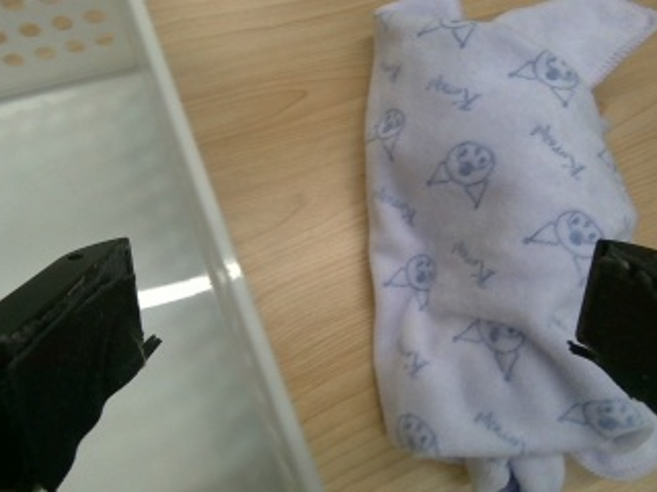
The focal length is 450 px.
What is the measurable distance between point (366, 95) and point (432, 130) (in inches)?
3.10

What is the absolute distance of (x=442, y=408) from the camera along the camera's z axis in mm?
186

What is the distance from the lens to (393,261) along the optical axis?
224 millimetres

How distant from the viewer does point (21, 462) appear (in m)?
0.06

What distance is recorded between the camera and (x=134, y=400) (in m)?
0.20

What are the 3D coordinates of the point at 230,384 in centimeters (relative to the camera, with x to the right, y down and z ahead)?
(-4.7, 6.7, 21.2)

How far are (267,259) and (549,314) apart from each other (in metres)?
0.13

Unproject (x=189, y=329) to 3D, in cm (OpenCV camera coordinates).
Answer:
(-6.8, 4.1, 21.6)

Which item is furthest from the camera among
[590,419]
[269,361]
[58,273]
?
[590,419]

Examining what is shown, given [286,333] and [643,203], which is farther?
[643,203]

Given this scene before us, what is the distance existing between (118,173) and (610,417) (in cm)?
24.9

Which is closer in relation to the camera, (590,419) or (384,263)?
(590,419)

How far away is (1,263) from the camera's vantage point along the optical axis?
208mm

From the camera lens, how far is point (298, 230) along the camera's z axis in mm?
239

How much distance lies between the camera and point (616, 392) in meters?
0.17

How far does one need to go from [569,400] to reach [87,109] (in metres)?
0.27

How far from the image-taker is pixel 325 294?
232mm

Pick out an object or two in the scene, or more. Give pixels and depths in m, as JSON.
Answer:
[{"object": "basket", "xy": [194, 193], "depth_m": 0.164}, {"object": "cloth", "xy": [493, 236], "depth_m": 0.184}]
